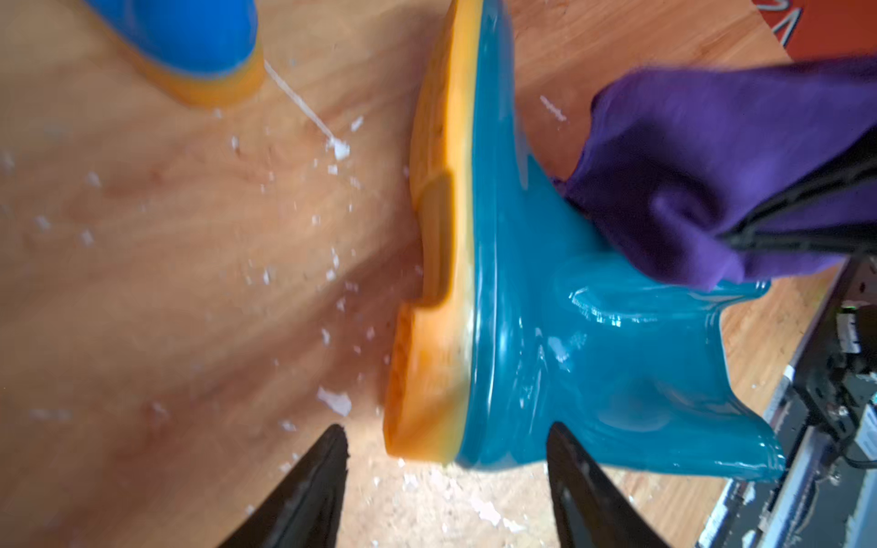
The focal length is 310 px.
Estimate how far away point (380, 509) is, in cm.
15.9
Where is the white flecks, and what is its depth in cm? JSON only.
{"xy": [335, 401], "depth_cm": 16.2}
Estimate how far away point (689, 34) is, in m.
0.33
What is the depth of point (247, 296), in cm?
16.0
